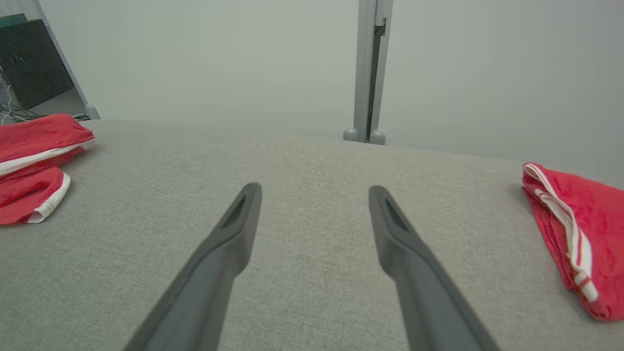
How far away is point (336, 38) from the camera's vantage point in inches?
23.85

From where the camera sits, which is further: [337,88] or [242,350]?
[337,88]

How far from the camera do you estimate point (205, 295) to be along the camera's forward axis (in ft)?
0.211

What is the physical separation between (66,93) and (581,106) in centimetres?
263.5

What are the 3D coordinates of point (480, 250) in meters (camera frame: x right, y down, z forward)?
(0.155, 0.069, 0.245)

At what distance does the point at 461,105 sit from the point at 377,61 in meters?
0.215

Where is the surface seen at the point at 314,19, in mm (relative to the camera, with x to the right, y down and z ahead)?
(5, -344, 599)

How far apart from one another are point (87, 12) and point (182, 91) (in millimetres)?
346

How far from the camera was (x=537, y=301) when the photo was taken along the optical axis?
0.673ft

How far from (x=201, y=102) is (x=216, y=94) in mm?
69

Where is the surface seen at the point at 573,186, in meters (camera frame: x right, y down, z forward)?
(0.272, 0.012, 0.269)

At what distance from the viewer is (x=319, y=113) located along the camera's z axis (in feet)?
2.378

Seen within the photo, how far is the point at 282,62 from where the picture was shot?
0.677m

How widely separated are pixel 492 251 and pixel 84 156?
0.561 meters

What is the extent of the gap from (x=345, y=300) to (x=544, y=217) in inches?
8.94

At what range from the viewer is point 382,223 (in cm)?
8.8

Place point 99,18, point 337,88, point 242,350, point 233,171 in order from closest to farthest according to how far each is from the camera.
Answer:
point 242,350 < point 233,171 < point 337,88 < point 99,18

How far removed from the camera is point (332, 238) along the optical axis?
0.262 m

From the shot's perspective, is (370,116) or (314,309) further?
(370,116)

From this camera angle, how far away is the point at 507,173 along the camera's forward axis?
0.352 metres

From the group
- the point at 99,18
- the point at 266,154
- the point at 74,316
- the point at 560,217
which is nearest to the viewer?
the point at 74,316

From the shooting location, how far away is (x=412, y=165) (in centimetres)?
36.9

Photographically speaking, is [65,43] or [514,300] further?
[65,43]
